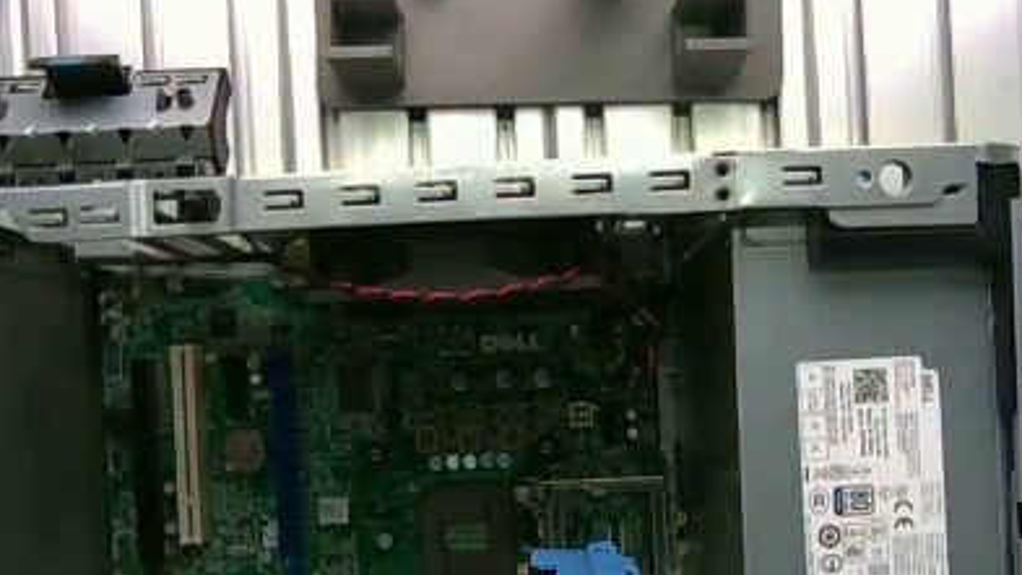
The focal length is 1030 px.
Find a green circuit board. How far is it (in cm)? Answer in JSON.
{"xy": [378, 454], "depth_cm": 44.8}
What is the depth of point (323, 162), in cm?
46.6
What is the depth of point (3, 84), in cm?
34.4
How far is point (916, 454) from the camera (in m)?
0.307
